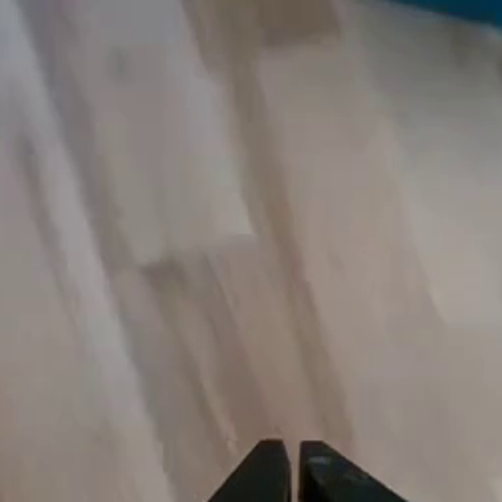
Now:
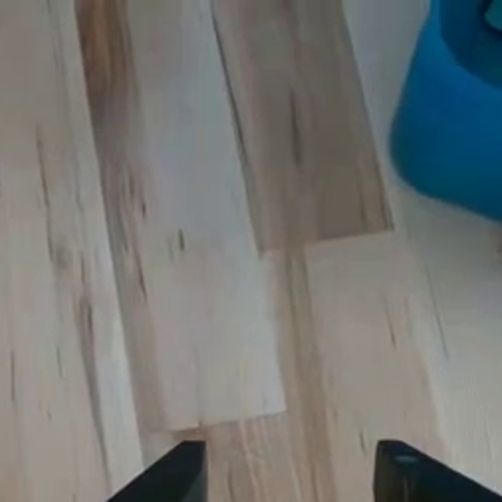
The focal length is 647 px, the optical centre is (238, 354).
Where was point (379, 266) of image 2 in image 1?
[333, 73]
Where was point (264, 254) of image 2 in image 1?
[212, 70]
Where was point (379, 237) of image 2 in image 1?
[330, 42]
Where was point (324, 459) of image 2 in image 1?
[300, 278]
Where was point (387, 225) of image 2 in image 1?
[335, 26]
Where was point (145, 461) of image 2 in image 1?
[117, 302]
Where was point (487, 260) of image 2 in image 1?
[441, 57]
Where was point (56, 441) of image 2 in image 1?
[17, 294]
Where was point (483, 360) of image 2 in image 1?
[447, 160]
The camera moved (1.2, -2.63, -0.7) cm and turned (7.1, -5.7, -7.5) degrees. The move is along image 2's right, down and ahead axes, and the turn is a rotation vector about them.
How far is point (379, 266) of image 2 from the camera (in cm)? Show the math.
Match in image 1: (333, 73)
Lens distortion: small
Corrected for the turn = (333, 73) rotated by (-7.1, 5.7, 7.5) degrees = (424, 177)
Disparity in y = 177 − 266 = -89 px
Pixels from centre = 177 − 354 = -177 px
Depth = (focal length × move down − pixels from centre × move ahead) ÷ disparity = (647 × (-2.63) − (-177) × (-0.7)) ÷ (-89) = (-1701.61 − 123.9) ÷ (-89) = -1825.51 ÷ (-89) = 20.5 cm
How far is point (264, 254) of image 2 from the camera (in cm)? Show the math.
Match in image 1: (212, 70)
Lens distortion: small
Corrected for the turn = (212, 70) rotated by (-7.1, 5.7, 7.5) degrees = (307, 163)
Disparity in y = 163 − 254 = -91 px
Pixels from centre = 163 − 354 = -191 px
Depth = (focal length × move down − pixels from centre × move ahead) ÷ disparity = (647 × (-2.63) − (-191) × (-0.7)) ÷ (-91) = (-1701.61 − 133.7) ÷ (-91) = -1835.31 ÷ (-91) = 20.2 cm
